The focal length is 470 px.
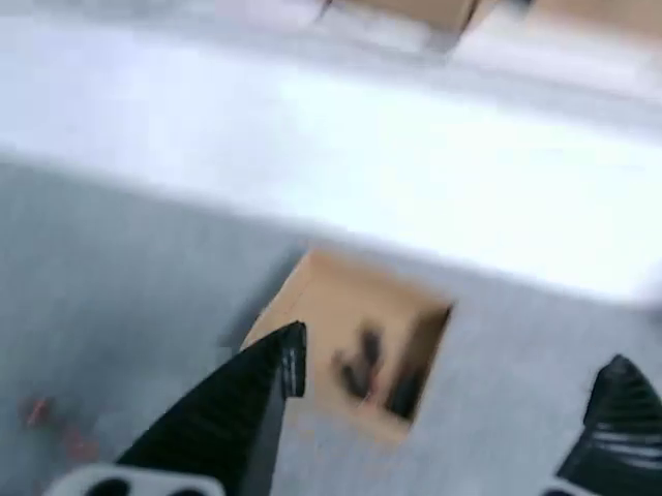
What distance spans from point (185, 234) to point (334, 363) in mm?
236

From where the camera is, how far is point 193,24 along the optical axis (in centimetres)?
43.1

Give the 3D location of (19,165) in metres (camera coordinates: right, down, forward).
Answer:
(-0.410, -0.104, 0.590)

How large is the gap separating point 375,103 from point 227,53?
14.9cm

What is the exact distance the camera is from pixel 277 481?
0.372 meters

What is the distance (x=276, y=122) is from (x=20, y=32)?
28.5 cm

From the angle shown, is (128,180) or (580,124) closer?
(580,124)

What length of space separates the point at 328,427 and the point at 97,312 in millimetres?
250

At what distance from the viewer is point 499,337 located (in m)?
0.491

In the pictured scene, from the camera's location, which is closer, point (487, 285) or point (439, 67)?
point (439, 67)

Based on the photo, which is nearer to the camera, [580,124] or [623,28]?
[623,28]

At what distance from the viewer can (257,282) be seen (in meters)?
0.504

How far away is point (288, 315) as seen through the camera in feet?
1.545

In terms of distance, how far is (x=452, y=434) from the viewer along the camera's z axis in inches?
16.25

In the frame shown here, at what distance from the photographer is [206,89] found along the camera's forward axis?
18.93 inches

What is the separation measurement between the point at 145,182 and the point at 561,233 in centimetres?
49.8

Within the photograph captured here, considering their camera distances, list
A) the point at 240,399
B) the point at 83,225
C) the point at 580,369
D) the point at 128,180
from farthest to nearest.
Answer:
the point at 128,180, the point at 83,225, the point at 580,369, the point at 240,399

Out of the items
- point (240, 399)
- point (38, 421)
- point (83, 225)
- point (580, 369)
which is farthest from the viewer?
point (83, 225)

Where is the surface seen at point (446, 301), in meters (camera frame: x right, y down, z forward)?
(0.100, 0.052, 0.457)

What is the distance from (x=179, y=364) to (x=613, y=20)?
44.7 cm

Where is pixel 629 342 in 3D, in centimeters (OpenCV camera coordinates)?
(30.8, 10.2, 50.6)

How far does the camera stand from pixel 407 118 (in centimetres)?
45.0

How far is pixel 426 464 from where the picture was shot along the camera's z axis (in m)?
0.393
